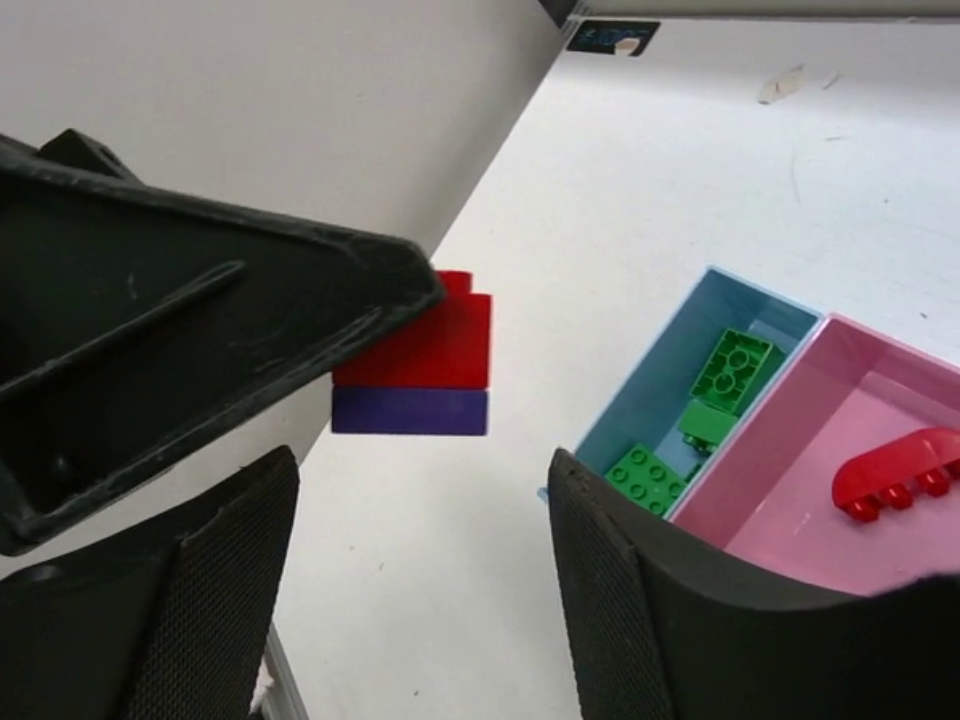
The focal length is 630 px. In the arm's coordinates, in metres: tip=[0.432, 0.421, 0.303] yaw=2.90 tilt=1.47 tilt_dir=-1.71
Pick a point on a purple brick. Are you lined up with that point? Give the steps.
Purple brick: at (363, 409)
Spot straight below the gripper: (421, 464)
Error right in the picture: about 0.012 m (as if seen from straight overhead; perspective puts the point's pixel left of the landing spot)
Error up in the picture: about -0.001 m
Picture right, in the arm's axes = (cos(yaw), sin(yaw)) = (cos(2.90), sin(2.90)) = (-0.971, 0.239)
Picture up, in the arm's axes = (-sin(yaw), cos(yaw)) = (-0.239, -0.971)
Move = error right * picture right + error up * picture up = 0.012 * (-0.971, 0.239) + (-0.001) * (-0.239, -0.971) = (-0.011, 0.004) m
New position = tip + move = (0.432, 0.421) + (-0.011, 0.004) = (0.421, 0.425) m
Distance to move = sqrt((-0.011)^2 + 0.004^2) = 0.012 m
Lined up (within 0.02 m)? 0.012 < 0.02, so yes
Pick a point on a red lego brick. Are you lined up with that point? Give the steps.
Red lego brick: at (919, 461)
Spot straight below the gripper: (421, 464)
Error right in the picture: about 0.075 m
Error up in the picture: about 0.058 m
Picture right, in the arm's axes = (cos(yaw), sin(yaw)) = (cos(2.90), sin(2.90)) = (-0.971, 0.239)
Picture up, in the arm's axes = (-sin(yaw), cos(yaw)) = (-0.239, -0.971)
Move = error right * picture right + error up * picture up = 0.075 * (-0.971, 0.239) + 0.058 * (-0.239, -0.971) = (-0.087, -0.038) m
New position = tip + move = (0.432, 0.421) + (-0.087, -0.038) = (0.345, 0.383) m
Distance to move = sqrt((-0.087)^2 + (-0.038)^2) = 0.095 m
Lined up (within 0.02 m)? 0.095 >= 0.02, so no
